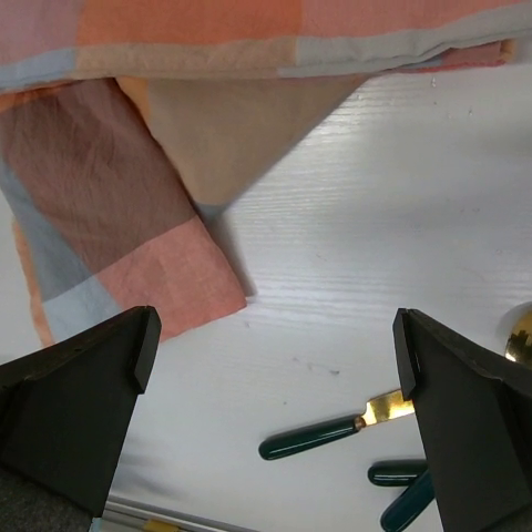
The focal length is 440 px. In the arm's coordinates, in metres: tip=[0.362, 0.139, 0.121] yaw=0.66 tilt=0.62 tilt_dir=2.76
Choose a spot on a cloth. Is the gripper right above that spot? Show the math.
Cloth: at (116, 212)
Where the gripper would land: (344, 238)
Error right in the image ≈ -0.125 m
Error up in the image ≈ 0.011 m
Image right, in the arm's axes = (cos(yaw), sin(yaw)) = (cos(0.66), sin(0.66)) = (0.790, 0.613)
Image up, in the arm's axes = (-sin(yaw), cos(yaw)) = (-0.613, 0.790)
Move = error right · image right + error up · image up = -0.125 · (0.790, 0.613) + 0.011 · (-0.613, 0.790) = (-0.105, -0.068) m
Target = tip + move = (0.362, 0.139) + (-0.105, -0.068) = (0.257, 0.071) m
Length of the move = √((-0.105)² + (-0.068)²) = 0.125 m
Lined up (within 0.02 m)? 0.125 ≥ 0.02, so no
